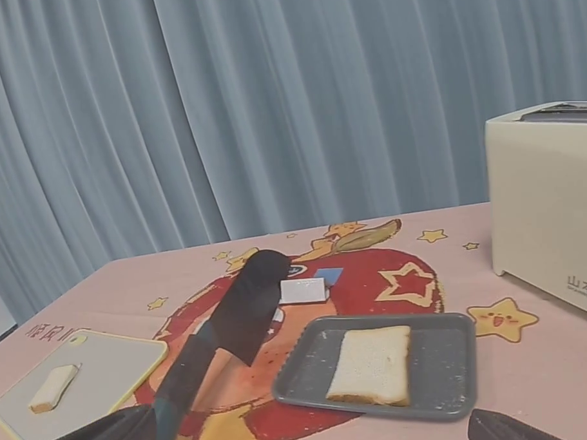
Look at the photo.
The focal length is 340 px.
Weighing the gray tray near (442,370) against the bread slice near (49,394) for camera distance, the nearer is the gray tray.
